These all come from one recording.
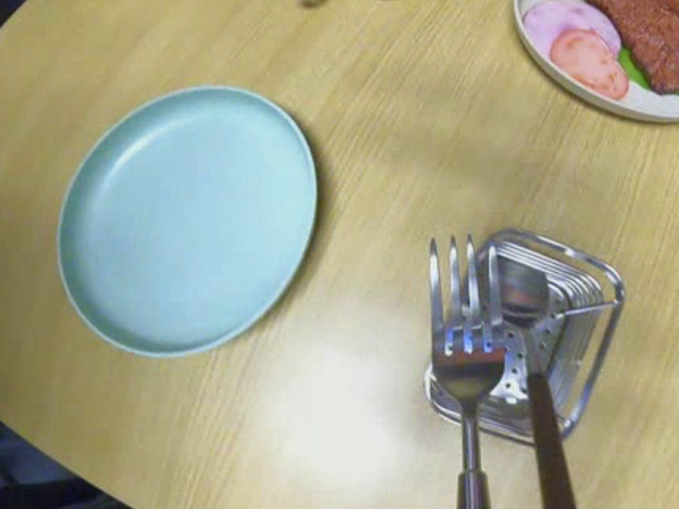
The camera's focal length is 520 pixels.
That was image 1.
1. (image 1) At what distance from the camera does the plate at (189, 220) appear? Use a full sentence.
The camera sees the plate at (189, 220) at a depth of 0.368 meters.
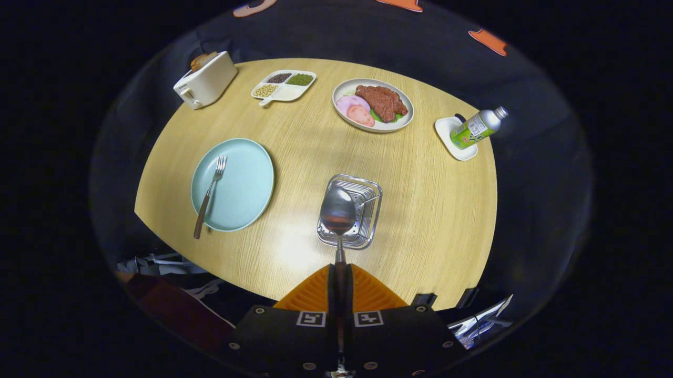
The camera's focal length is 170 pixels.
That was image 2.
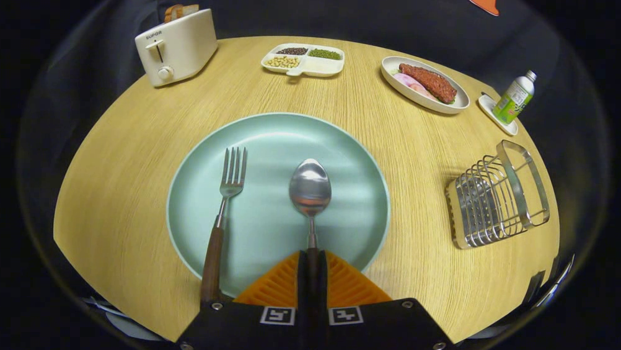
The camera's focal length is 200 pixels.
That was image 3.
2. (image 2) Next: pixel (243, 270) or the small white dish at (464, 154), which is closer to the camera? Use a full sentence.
Of pixel (243, 270) and the small white dish at (464, 154), the shallower in depth is pixel (243, 270).
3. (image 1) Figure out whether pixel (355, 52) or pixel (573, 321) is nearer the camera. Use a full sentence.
Between pixel (573, 321) and pixel (355, 52), the one that comes first in depth is pixel (573, 321).
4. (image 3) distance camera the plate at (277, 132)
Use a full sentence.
The range from the camera to the plate at (277, 132) is 0.230 meters.
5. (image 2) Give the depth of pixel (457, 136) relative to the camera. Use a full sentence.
Pixel (457, 136) sits 0.343 meters from the camera.
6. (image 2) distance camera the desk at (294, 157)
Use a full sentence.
The z-distance from the camera to the desk at (294, 157) is 0.331 meters.
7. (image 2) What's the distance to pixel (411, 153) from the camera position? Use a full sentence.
Pixel (411, 153) has a depth from the camera of 0.353 meters.
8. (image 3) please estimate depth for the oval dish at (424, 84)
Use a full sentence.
Relative to the camera, the oval dish at (424, 84) sits at a depth of 0.318 meters.
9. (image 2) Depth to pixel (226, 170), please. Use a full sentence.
The depth of pixel (226, 170) is 0.307 meters.
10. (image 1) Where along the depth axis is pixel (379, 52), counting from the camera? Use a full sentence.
From the look of it, pixel (379, 52) is 0.384 meters from the camera.
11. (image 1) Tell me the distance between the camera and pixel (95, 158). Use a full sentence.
The distance between the lens and pixel (95, 158) is 0.369 meters.
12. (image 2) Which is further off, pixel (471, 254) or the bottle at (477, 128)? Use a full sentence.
Of pixel (471, 254) and the bottle at (477, 128), the one sitting further away is pixel (471, 254).
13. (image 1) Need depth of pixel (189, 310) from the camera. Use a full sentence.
Pixel (189, 310) has a depth from the camera of 0.349 meters.
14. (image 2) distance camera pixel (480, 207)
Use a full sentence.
The estimated depth of pixel (480, 207) from the camera is 0.343 meters.
